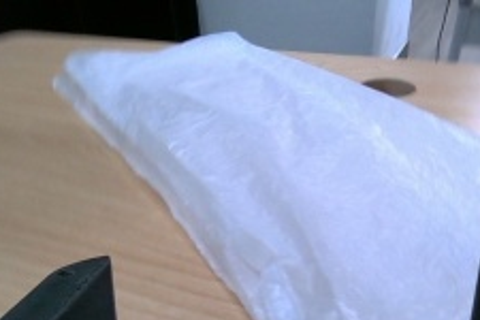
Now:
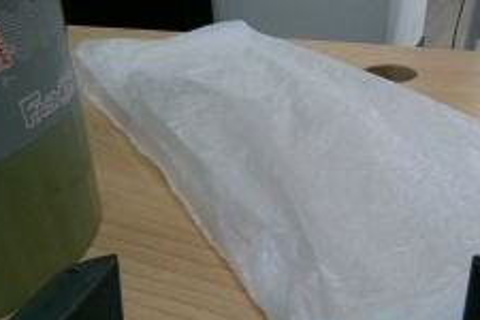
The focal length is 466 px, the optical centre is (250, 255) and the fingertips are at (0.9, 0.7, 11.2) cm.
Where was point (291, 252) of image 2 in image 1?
[306, 286]
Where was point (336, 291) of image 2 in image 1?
out of view
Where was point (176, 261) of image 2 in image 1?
[181, 294]
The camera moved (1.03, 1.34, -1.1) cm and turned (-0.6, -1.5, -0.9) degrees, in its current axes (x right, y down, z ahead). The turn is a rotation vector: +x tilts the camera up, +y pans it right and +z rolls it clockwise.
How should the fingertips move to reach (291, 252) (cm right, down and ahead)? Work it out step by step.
Match in image 1: (306, 286)
Lens distortion: small
Corrected for the turn = (306, 286) rotated by (0.6, 1.5, 0.9) degrees = (318, 282)
Shift in y = 282 − 252 = 30 px
Pixels from centre = 282 − 255 = 27 px
Depth = (focal length × move down − pixels from centre × move ahead) ÷ shift = (466 × 1.34 − 27 × (-1.1)) ÷ 30 = (624.44 − (-29.7)) ÷ 30 = 654.14 ÷ 30 = 21.8 cm
Right of the camera = (x − centre x) × depth ÷ focal length = (291 − 250) × 21.8 ÷ 466 = 1.9 cm
Down from the camera = (y − centre y) × depth ÷ focal length = (252 − 255) × 21.8 ÷ 466 = -0.1 cm
From the fingertips = (right, down, depth) − fingertips = (1.9, -0.1, 21.8) − (0.9, 0.7, 11.2) = (1.0, -0.8, 10.6) cm
Between the fingers? no
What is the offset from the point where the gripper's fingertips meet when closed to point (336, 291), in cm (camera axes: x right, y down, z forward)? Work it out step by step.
Match in image 1: out of view, so can't triangulate
Depth by eye ≈ 19.9 cm
Right of the camera = (x − centre x) × depth ÷ focal length = (336 − 250) × 19.9 ÷ 466 = 3.7 cm
Down from the camera = (y − centre y) × depth ÷ focal length = (291 − 255) × 19.9 ÷ 466 = 1.5 cm
From the fingertips = (right, down, depth) − fingertips = (3.7, 1.5, 19.9) − (0.9, 0.7, 11.2) = (2.8, 0.8, 8.7) cm
Between the fingers? no
